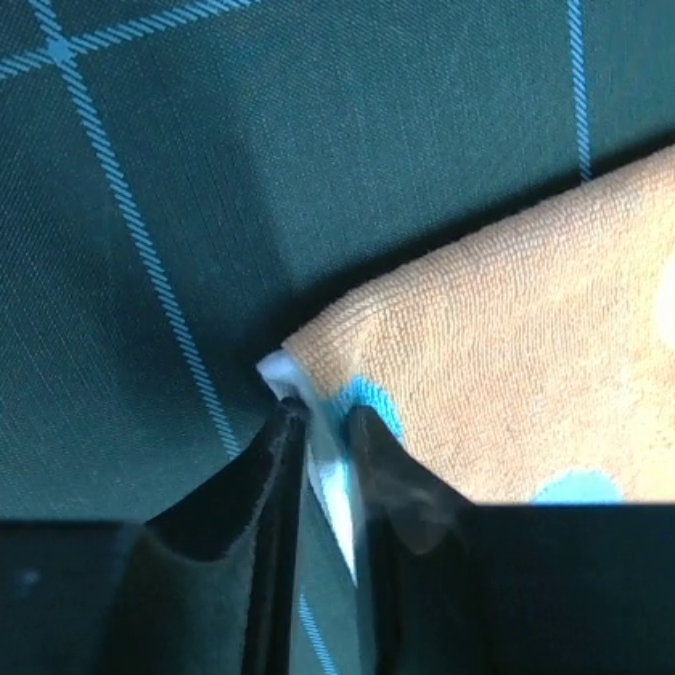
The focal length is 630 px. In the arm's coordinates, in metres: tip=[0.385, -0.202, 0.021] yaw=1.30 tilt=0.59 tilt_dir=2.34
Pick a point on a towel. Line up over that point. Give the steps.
Towel: at (637, 341)
Spot straight below the gripper: (326, 415)
Error right in the image ≈ 0.093 m
Error up in the image ≈ 0.006 m
Image right, in the arm's axes = (cos(yaw), sin(yaw)) = (cos(1.30), sin(1.30)) = (0.267, 0.964)
Image up, in the arm's axes = (-sin(yaw), cos(yaw)) = (-0.964, 0.267)
Move = error right · image right + error up · image up = 0.093 · (0.267, 0.964) + 0.006 · (-0.964, 0.267) = (0.019, 0.091) m
New position = tip + move = (0.385, -0.202) + (0.019, 0.091) = (0.404, -0.111) m
Length of the move = √(0.019² + 0.091²) = 0.093 m
Lined up before moving (within 0.02 m)? 0.093 ≥ 0.02, so no
